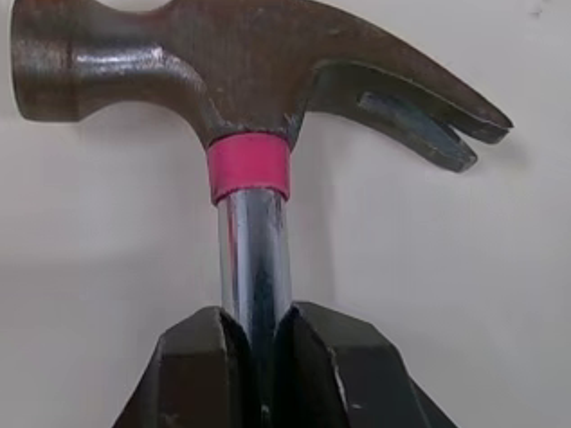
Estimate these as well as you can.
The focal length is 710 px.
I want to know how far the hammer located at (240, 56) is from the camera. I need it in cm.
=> 10.8 centimetres
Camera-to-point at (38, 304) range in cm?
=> 10.4 centimetres
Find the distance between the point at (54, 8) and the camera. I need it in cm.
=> 10.6 centimetres
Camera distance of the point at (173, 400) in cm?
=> 6.8 centimetres
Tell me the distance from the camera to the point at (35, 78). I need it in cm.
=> 10.6 centimetres
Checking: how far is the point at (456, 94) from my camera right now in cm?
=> 11.5 centimetres
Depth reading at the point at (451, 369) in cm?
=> 10.7 centimetres
